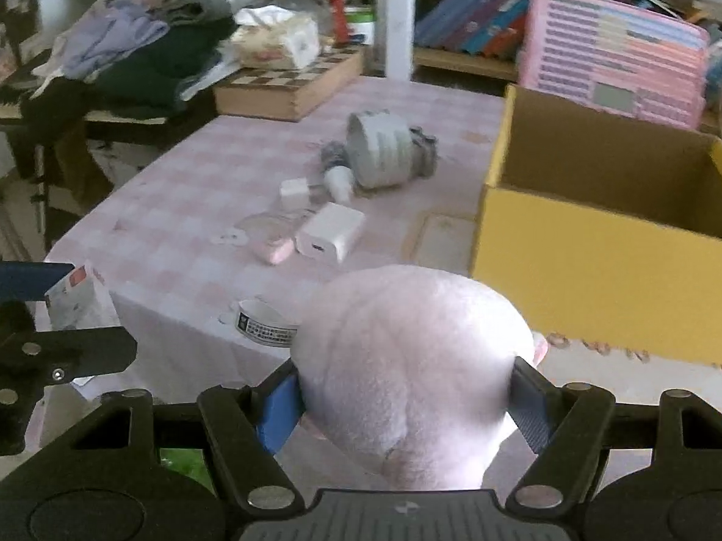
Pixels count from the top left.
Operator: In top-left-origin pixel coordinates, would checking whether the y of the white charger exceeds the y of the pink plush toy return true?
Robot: no
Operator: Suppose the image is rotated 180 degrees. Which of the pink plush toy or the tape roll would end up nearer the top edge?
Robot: the pink plush toy
